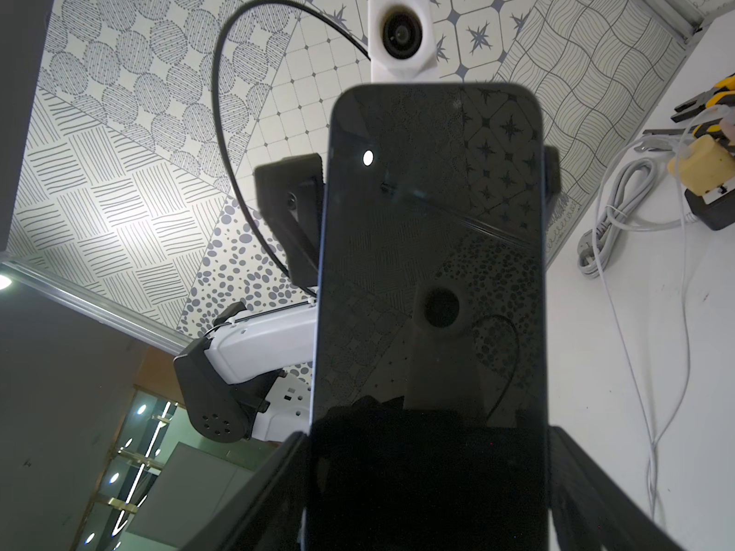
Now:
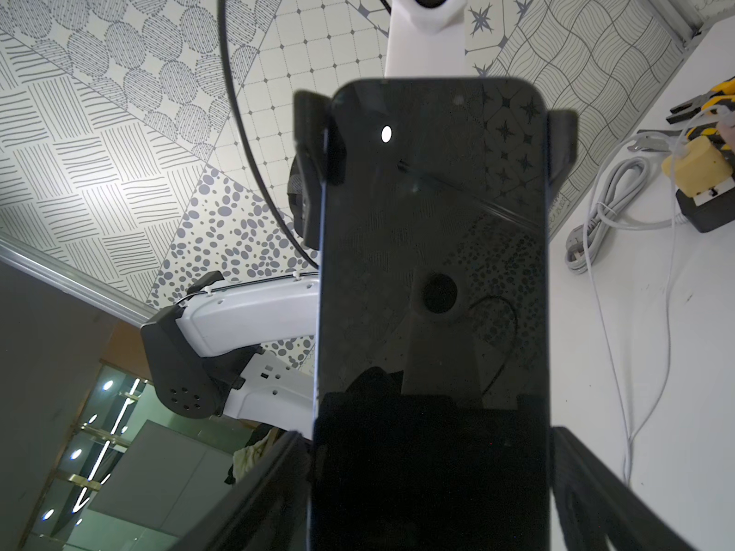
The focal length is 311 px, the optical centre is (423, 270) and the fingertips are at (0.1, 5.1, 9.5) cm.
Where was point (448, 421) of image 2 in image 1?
[451, 435]
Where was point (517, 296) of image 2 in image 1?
[507, 312]
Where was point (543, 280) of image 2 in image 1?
[536, 293]
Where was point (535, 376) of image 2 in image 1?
[531, 393]
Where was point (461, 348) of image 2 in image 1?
[462, 364]
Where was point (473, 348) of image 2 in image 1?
[474, 364]
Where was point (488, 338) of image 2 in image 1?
[480, 357]
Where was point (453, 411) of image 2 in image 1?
[458, 425]
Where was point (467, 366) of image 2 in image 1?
[469, 382]
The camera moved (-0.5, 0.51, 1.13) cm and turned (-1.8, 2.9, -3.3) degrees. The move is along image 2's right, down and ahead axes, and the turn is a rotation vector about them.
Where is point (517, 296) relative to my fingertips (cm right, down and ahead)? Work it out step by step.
Same point in image 1: (507, 312)
Lens distortion: small
With the camera's turn undone = (507, 312) rotated by (1.8, -2.9, 3.3) degrees = (488, 306)
Disparity in x = 488 − 517 = -29 px
Pixels from centre = 488 − 423 = 65 px
Depth = (focal length × move right − pixels from centre × move ahead) / disparity = (311 × (-0.5) − 65 × 1.13) / (-29) = (-155.5 − 73.45) / (-29) = -228.95 / (-29) = 7.9 cm
Right of the camera = (x − centre x) × depth / focal length = (517 − 423) × 7.9 / 311 = 2.4 cm
Down from the camera = (y − centre y) × depth / focal length = (296 − 270) × 7.9 / 311 = 0.7 cm
Offset = (right, down, depth) − fingertips = (2.4, 0.7, 7.9) − (0.1, 5.1, 9.5) = (2.3, -4.4, -1.6) cm
Would closing now pinch that exact spot? no
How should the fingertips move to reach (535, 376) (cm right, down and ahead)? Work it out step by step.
Same point in image 1: (531, 393)
Lens distortion: small
With the camera's turn undone = (531, 393) rotated by (1.8, -2.9, 3.3) degrees = (506, 385)
Disparity in x = 506 − 535 = -29 px
Pixels from centre = 506 − 423 = 83 px
Depth = (focal length × move right − pixels from centre × move ahead) / disparity = (311 × (-0.5) − 83 × 1.13) / (-29) = (-155.5 − 93.79) / (-29) = -249.29 / (-29) = 8.6 cm
Right of the camera ≈ 3.1 cm
Down from the camera ≈ 2.7 cm
Offset = (right, down, depth) − fingertips = (3.1, 2.7, 8.6) − (0.1, 5.1, 9.5) = (3.0, -2.4, -0.9) cm
Would closing now pinch that exact spot? no
